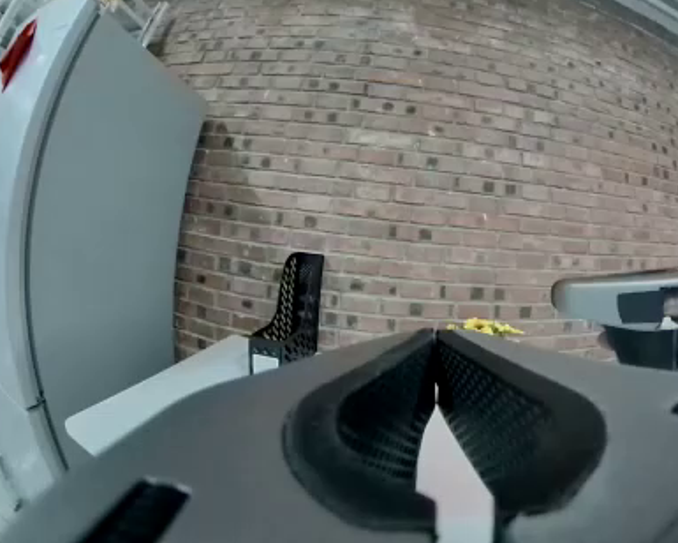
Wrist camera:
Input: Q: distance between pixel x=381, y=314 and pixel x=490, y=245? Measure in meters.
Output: Straight line: 0.410 m.
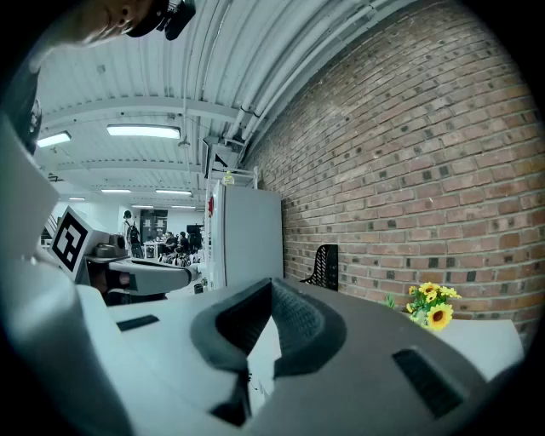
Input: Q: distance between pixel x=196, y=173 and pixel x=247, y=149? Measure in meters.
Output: Straight line: 1.620 m.
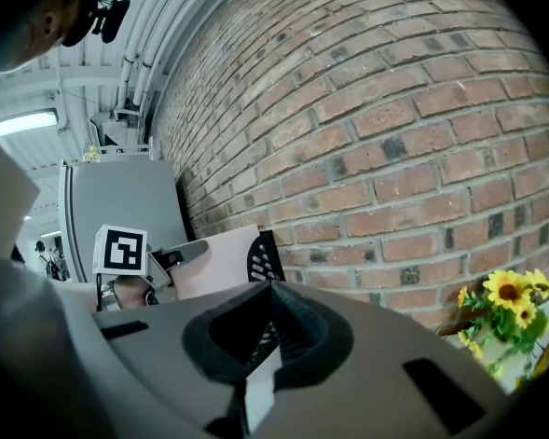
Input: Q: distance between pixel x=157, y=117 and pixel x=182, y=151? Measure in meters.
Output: Straight line: 1.070 m.
